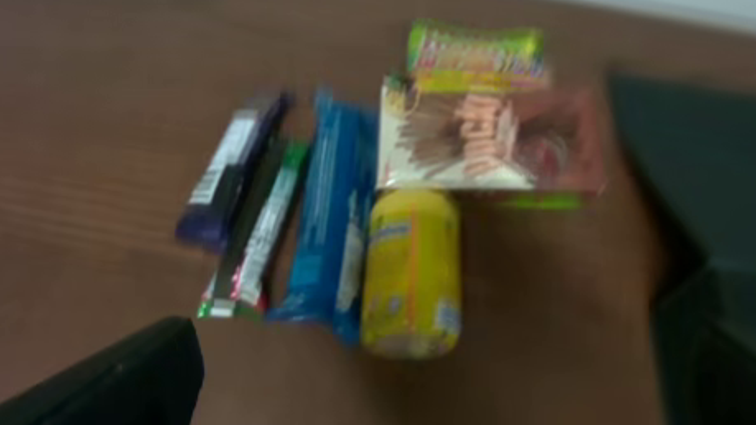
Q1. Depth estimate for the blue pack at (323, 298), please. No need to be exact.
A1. roughly 30cm

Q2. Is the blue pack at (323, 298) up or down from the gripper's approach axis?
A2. down

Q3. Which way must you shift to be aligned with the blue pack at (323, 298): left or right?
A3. left

